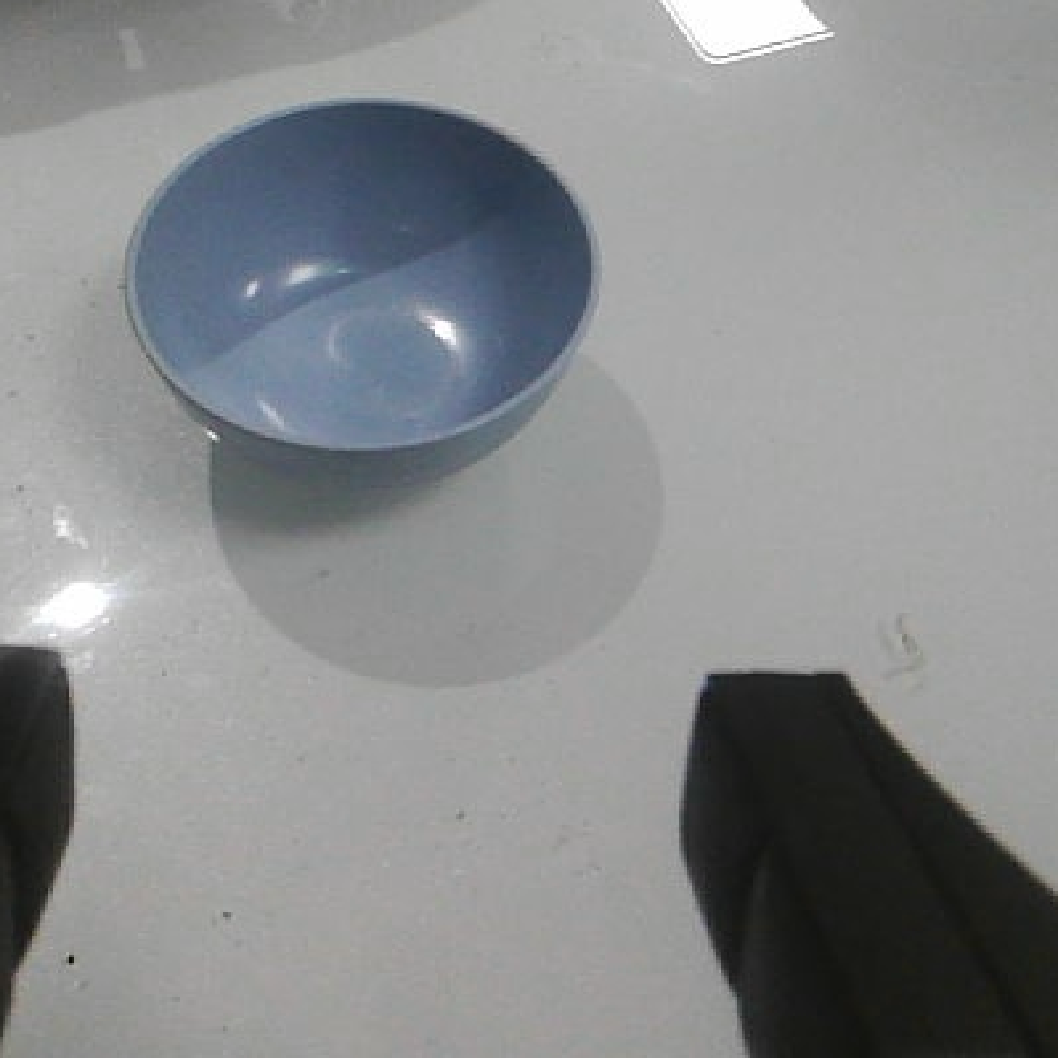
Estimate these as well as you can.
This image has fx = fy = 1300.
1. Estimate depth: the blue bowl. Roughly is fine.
About 432 millimeters.
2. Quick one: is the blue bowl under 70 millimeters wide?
No.
